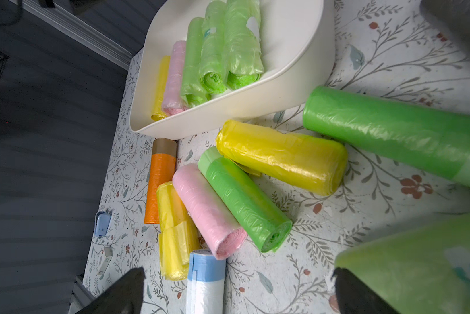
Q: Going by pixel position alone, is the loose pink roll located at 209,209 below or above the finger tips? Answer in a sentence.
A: In the picture, the loose pink roll located at 209,209 is above the finger tips.
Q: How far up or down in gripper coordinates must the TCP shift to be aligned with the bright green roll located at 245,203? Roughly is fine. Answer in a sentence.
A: The up/down move of the end effector in its own frame that lines it up with the bright green roll located at 245,203 is 4 cm down.
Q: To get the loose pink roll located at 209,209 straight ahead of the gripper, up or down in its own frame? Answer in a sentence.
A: In the gripper's own frame, the vertical direction toward the loose pink roll located at 209,209 is down.
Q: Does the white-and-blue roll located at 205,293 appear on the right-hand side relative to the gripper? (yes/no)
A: no
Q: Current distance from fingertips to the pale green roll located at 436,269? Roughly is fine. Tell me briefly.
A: About 11 cm from the pale green roll located at 436,269.
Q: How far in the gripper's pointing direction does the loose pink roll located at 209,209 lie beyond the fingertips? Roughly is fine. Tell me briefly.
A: Still 13 cm.
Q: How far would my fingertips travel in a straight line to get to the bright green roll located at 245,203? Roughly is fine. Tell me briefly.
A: Something like 12 cm.
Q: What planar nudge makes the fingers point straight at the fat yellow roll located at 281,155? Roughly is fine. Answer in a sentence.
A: Jog 4 cm right and 1 cm up.
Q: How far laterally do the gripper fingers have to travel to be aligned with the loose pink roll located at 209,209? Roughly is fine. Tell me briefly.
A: Looks like 4 cm left.
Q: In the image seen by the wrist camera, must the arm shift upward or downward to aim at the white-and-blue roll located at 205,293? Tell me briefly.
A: Direction: down.
